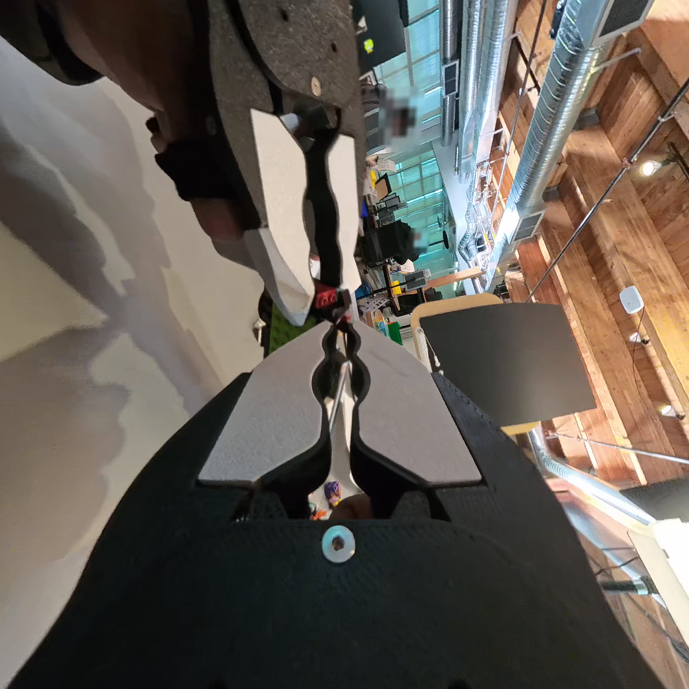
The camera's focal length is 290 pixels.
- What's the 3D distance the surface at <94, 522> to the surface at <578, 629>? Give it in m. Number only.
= 0.191
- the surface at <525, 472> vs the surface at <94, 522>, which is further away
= surface at <94, 522>
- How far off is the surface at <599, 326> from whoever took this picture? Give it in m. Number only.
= 3.909
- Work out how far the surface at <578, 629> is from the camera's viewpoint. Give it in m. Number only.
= 0.041
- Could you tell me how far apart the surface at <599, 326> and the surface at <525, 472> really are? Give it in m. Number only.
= 5.146
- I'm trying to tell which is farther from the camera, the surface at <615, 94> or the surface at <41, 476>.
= surface at <615, 94>
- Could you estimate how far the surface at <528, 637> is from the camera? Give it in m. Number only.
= 0.040
